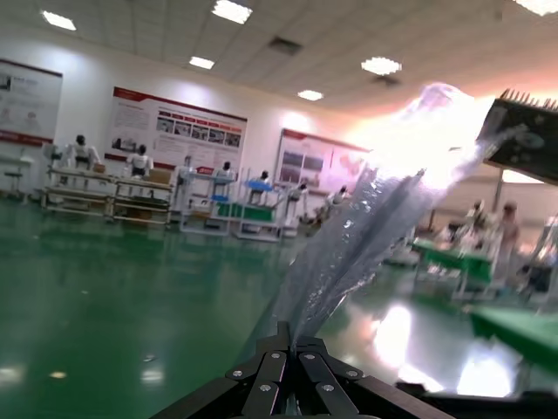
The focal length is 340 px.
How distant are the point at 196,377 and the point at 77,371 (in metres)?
0.646

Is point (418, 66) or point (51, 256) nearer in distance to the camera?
point (51, 256)

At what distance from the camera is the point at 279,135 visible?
7969mm

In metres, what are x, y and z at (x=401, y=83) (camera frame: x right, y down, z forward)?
(2.359, -2.352, 6.432)

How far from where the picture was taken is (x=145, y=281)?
3.409m

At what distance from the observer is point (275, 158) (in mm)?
7954

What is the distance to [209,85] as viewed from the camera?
7.490 m

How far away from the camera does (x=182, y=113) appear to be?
7.340 metres

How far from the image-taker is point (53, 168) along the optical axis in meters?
5.917

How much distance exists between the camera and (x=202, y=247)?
5.285 m

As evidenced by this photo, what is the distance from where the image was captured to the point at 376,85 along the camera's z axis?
673.4cm

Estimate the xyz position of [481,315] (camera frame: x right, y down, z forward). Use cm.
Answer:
(104.7, 54.9, 173.0)

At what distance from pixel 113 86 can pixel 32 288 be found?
5.315 metres

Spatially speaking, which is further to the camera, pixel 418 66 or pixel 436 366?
pixel 418 66

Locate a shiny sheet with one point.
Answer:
[375,219]

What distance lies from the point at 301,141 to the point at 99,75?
442.2cm

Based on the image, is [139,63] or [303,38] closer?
[303,38]

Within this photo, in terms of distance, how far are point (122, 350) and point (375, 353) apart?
6.172 ft
